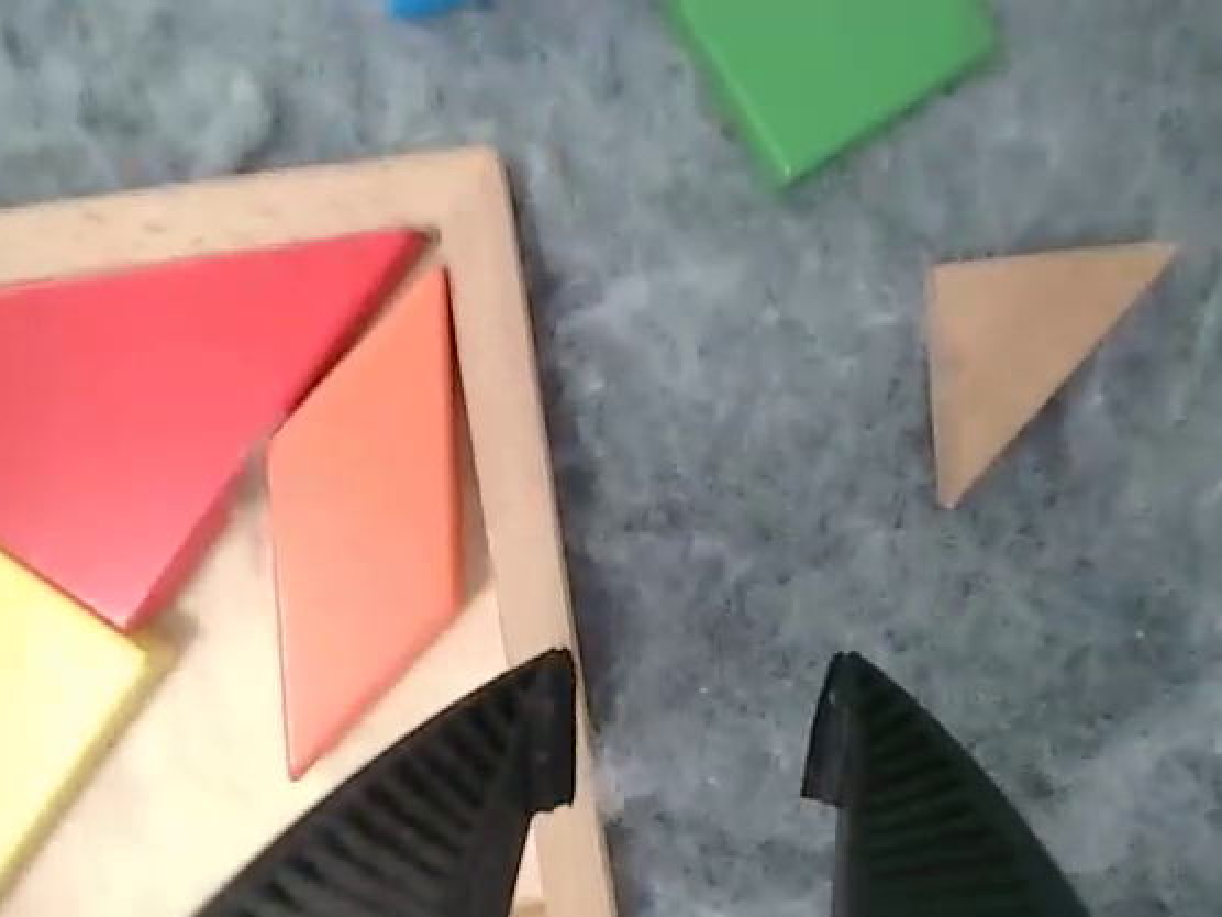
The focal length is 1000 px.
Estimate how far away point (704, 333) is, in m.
0.150
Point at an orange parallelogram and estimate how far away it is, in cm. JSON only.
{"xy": [372, 515], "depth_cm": 14.2}
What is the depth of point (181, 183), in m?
0.148
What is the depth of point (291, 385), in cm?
14.1
